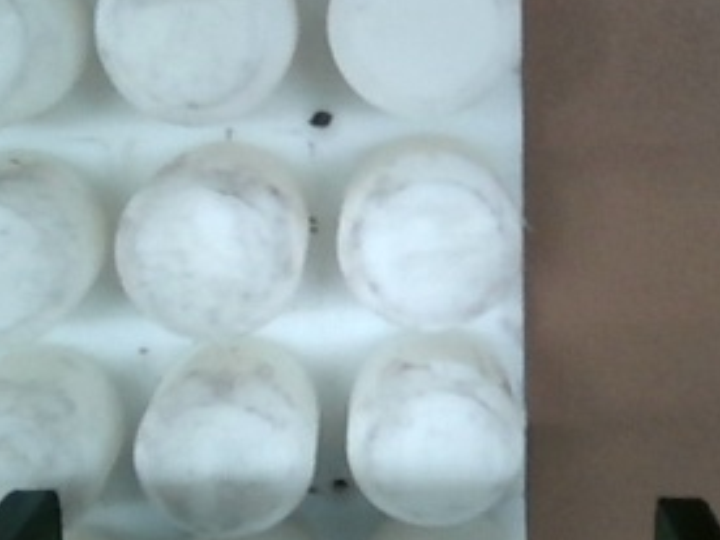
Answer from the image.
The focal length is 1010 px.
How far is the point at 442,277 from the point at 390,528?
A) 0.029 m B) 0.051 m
B
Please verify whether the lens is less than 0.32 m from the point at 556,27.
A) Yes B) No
A
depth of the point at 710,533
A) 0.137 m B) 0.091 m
A
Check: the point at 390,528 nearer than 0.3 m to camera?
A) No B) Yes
B
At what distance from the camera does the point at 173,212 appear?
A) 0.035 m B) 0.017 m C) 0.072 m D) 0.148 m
D
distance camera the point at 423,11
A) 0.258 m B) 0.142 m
B
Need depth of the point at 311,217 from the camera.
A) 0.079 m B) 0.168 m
B
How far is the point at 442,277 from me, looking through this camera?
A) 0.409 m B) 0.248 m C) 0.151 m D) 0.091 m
C
